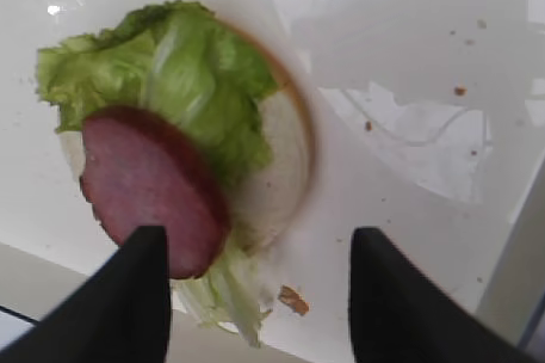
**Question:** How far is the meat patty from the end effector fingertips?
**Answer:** My estimate: 67 mm.

